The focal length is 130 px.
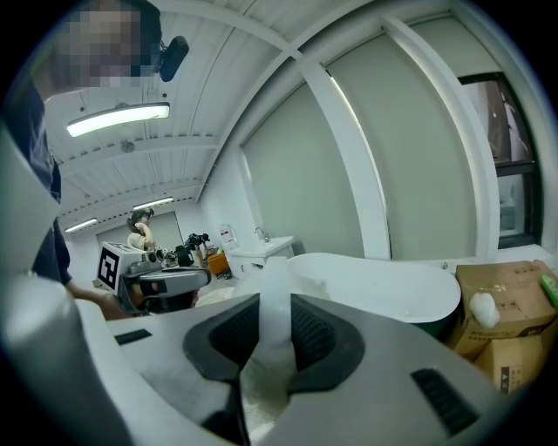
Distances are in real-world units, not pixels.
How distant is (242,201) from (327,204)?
1.418 meters

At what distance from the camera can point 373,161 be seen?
0.876m

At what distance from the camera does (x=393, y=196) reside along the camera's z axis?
84.3 centimetres

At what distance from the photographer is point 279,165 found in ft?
5.199

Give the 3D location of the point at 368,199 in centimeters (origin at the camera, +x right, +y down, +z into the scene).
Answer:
(68.4, -20.3, 89.8)

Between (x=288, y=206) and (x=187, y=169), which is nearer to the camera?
(x=288, y=206)

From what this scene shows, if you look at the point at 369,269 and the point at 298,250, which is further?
the point at 298,250

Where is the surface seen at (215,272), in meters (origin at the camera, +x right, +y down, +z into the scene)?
(-1.531, 1.106, 2.885)

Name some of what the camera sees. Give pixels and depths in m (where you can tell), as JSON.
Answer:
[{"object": "pale handle", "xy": [272, 324]}, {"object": "tub", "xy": [393, 285], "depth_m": 0.784}]

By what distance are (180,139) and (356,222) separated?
2.667 meters

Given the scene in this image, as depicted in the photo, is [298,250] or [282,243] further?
[298,250]

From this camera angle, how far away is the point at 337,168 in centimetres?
110.7

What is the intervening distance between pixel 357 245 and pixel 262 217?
1.408 m

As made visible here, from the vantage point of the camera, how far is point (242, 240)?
99.64 inches

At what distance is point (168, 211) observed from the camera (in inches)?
150.13

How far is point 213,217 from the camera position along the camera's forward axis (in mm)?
3563

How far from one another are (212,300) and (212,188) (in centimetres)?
268.9

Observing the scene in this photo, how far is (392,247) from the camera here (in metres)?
0.928
